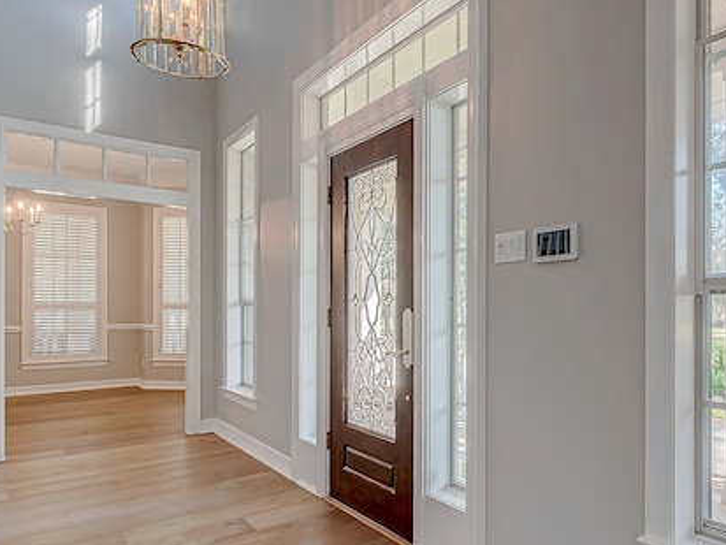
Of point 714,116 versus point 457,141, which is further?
point 457,141

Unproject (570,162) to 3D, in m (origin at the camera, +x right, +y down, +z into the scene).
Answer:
(0.73, -0.38, 1.87)

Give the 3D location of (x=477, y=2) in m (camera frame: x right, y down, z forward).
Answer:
(0.47, -1.10, 2.22)

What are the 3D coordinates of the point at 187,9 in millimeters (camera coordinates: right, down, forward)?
(-940, -1410, 2987)

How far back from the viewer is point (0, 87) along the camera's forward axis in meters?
4.24

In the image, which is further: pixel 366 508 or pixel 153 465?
pixel 153 465

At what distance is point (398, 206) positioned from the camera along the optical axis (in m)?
2.73

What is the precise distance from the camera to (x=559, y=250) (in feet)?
6.16

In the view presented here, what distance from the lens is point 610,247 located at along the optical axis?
1.73m

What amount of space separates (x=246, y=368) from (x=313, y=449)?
163cm

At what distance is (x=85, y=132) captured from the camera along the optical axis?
456 centimetres

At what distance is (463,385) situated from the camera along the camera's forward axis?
250 cm

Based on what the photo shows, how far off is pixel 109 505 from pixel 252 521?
3.00 feet

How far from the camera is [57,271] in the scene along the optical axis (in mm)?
7142

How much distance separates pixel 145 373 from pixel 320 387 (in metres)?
5.01

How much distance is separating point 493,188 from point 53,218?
22.0 feet

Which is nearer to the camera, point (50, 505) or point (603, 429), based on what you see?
point (603, 429)

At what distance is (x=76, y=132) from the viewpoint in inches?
178

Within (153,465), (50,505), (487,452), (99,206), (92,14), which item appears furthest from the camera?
(99,206)

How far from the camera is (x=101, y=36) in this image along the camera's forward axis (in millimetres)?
4687

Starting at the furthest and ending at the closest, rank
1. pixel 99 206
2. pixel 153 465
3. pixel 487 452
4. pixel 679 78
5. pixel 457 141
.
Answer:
pixel 99 206 > pixel 153 465 > pixel 457 141 > pixel 487 452 > pixel 679 78

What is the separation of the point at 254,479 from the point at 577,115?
2.98m

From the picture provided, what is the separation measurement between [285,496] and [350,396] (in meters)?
0.77
